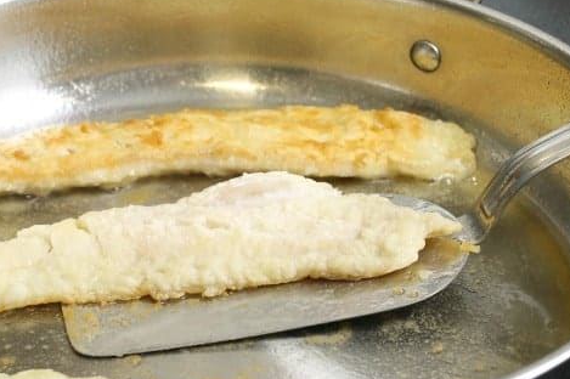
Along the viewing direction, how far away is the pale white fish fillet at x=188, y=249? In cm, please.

Its depth is about 53.6 cm.

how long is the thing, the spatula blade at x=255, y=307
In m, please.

close to 0.132 m

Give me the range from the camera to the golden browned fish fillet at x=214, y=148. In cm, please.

Somewhere near 58.7 cm.

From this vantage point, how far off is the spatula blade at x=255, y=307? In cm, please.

The spatula blade at x=255, y=307 sits about 52.9 cm away.

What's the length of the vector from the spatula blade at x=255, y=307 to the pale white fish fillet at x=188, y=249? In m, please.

It comes to 0.031 m.

